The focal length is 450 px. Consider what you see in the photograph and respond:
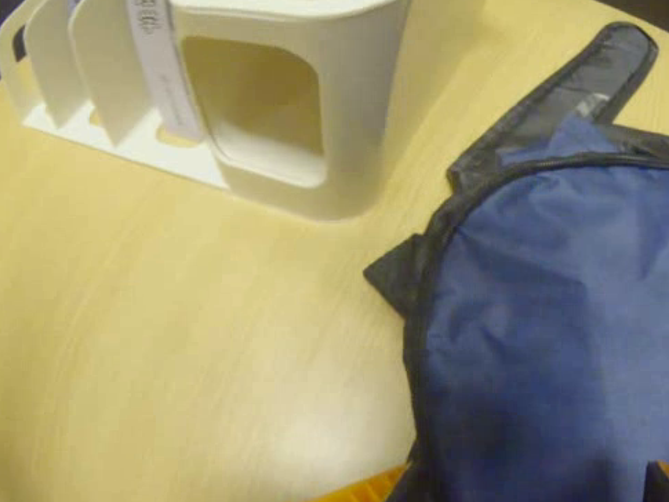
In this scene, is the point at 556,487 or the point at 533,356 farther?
the point at 533,356

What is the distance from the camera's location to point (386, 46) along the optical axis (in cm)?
14.2

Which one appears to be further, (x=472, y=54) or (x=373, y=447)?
(x=472, y=54)

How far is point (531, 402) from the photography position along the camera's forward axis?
15.4cm

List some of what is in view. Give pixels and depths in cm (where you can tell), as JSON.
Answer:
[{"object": "pale wooden table", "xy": [113, 356]}, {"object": "soft blue fabric schoolbag", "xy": [650, 356], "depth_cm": 15.2}]

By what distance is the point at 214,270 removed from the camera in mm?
225

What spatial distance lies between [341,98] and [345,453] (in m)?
0.159

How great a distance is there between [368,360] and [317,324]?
0.099ft

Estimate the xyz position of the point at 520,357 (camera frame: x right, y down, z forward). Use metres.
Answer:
(0.074, 0.050, 0.164)

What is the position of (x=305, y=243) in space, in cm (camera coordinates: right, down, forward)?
(-1.5, -0.4, 22.8)

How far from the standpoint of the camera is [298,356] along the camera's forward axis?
198 mm

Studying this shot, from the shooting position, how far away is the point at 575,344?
0.531ft

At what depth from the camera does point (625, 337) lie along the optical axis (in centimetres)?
16.0

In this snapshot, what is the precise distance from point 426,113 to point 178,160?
0.528ft

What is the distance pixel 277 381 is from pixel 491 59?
0.981 feet

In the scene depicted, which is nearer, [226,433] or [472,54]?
[226,433]

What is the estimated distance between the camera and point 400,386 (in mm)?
185

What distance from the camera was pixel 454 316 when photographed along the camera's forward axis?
0.183 m
